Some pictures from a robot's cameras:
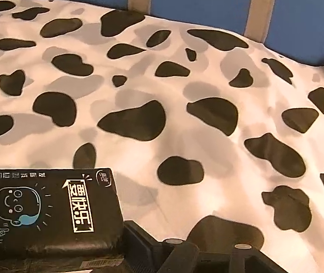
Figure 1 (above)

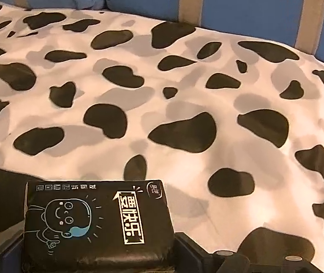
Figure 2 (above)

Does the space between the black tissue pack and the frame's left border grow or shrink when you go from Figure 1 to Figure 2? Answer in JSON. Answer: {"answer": "grow"}
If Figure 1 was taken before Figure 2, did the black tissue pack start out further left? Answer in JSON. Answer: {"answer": "yes"}
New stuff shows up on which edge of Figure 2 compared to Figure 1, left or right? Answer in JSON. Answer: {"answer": "left"}
